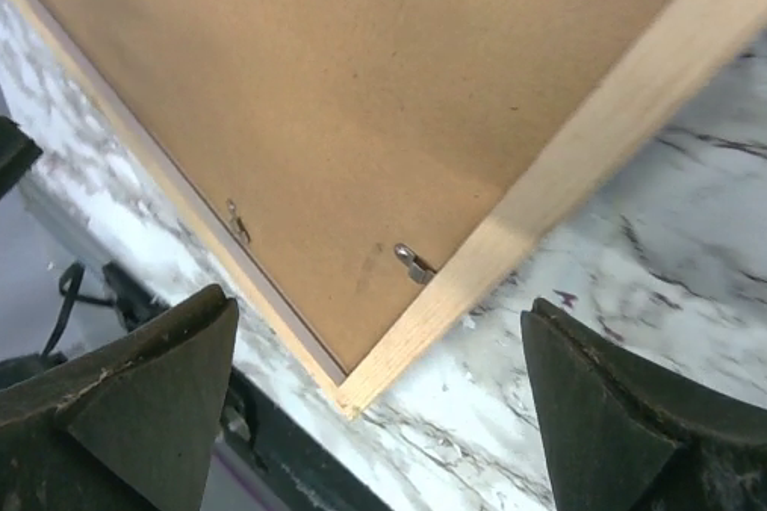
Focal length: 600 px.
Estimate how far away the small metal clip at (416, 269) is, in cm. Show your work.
Real size ≈ 1.7 cm
Edge pixels: (394, 249), (429, 280)
Size in pixels = √((429 - 394)² + (280 - 249)²) = 47 px
Depth = focal length × real size / size in pixels = 600 × 1.7 / 47 = 21.7 cm
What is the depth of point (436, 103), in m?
0.17
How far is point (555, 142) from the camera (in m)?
0.14
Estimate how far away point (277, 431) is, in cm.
41.2
